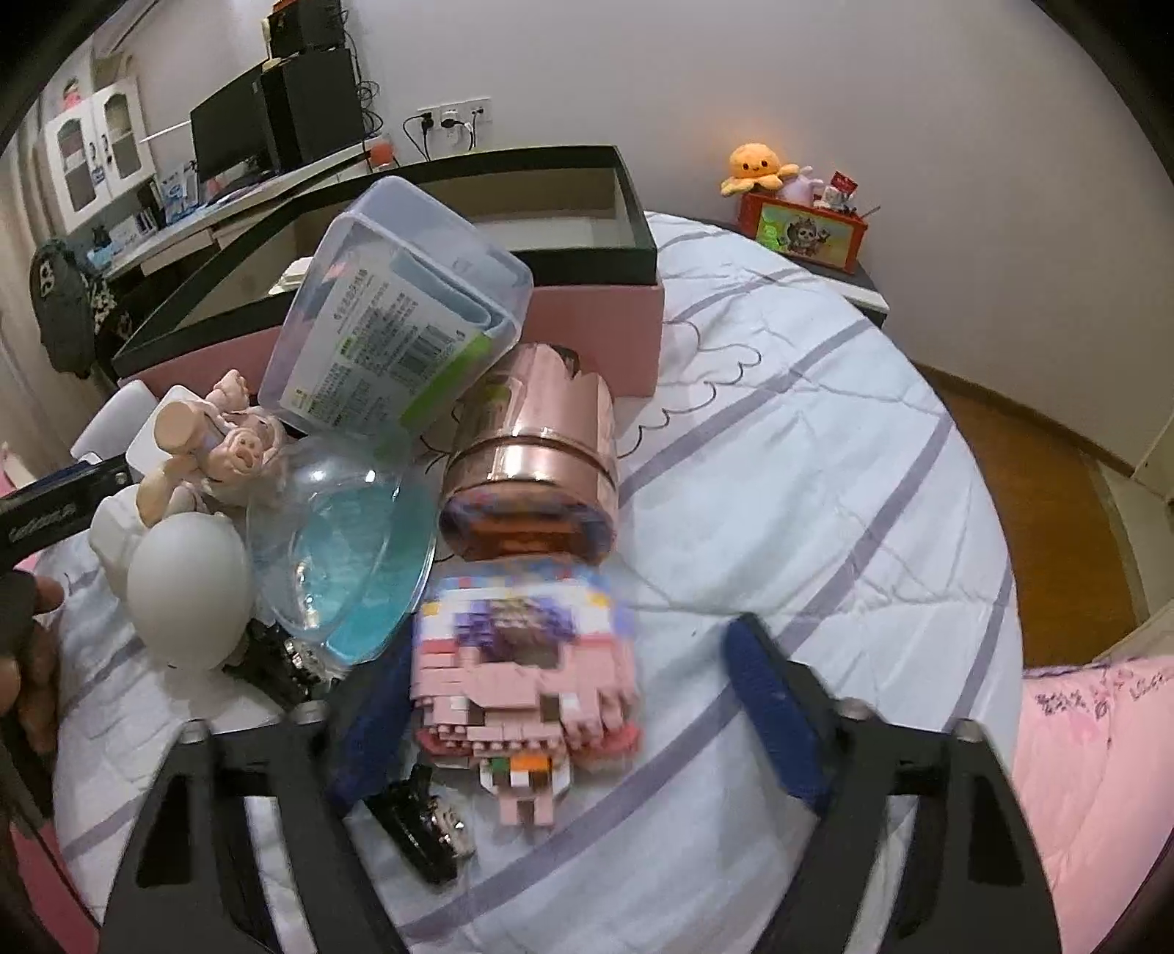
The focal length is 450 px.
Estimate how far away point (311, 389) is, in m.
0.12
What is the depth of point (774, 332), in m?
0.19
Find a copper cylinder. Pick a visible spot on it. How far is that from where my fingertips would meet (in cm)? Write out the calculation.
Where the fingertips would meet: pixel (581, 628), depth ≈ 12.9 cm
Copper cylinder: pixel (532, 481), depth ≈ 9.9 cm
Forward = object depth − fingertip depth = 9.9 − 12.9 = -3.0 cm
Right of the fingertips ≈ -1.1 cm
Down from the fingertips ≈ -4.1 cm
Distance = √(forward² + right² + down²) = √((-3.0)² + (-1.1)² + (-4.1)²) = 5.2 cm
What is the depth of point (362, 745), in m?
0.07
